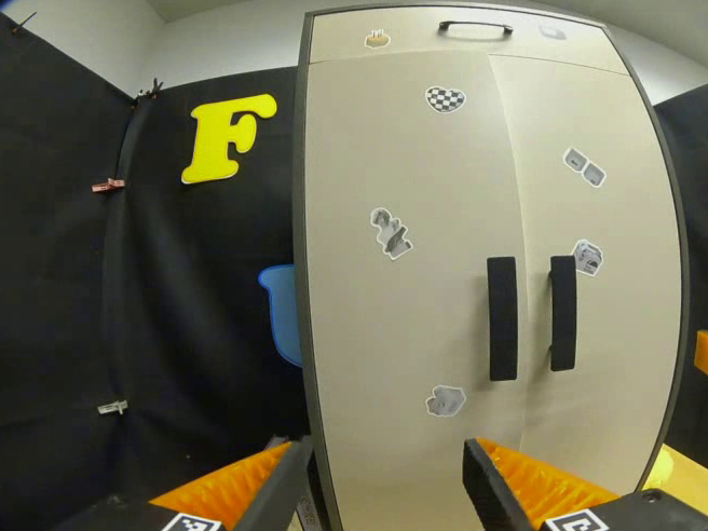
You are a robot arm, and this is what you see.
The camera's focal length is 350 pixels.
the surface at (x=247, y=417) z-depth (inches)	34.1
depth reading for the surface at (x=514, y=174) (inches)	13.9
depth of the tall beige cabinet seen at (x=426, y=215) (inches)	14.4
